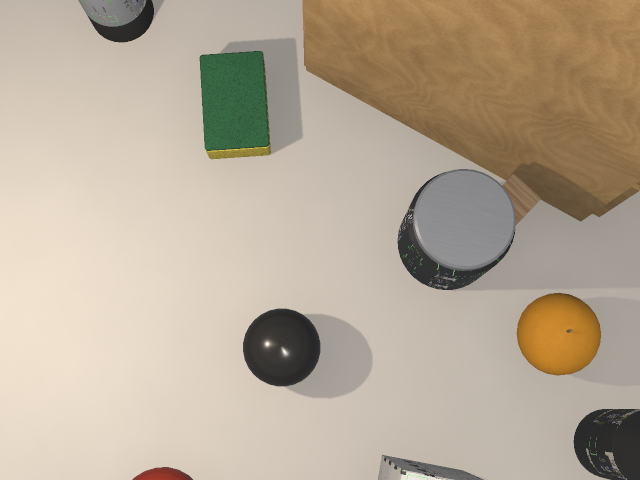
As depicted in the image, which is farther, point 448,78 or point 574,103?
point 448,78

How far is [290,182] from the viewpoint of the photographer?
0.916 meters

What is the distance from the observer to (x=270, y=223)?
0.909 metres

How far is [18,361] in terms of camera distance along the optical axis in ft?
2.912

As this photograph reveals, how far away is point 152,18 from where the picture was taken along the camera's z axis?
0.938 m

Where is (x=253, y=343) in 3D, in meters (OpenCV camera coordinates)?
(-0.055, 0.086, 0.834)

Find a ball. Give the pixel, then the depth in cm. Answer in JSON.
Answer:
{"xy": [281, 347], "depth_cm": 82.4}

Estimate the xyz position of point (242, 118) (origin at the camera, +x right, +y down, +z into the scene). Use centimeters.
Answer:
(-6.9, -10.8, 88.6)

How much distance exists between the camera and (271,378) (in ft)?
2.741

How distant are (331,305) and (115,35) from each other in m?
0.317

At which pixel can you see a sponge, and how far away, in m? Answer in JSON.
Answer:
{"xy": [235, 105], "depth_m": 0.888}

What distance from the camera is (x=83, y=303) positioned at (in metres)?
0.896

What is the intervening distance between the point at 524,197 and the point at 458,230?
0.124 meters

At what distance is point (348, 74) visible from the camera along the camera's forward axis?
2.882 feet

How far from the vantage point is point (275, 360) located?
32.50 inches

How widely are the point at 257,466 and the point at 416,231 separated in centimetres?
25.9

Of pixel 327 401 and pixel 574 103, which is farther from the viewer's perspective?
pixel 327 401

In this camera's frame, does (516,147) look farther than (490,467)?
No

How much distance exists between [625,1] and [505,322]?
0.420 metres
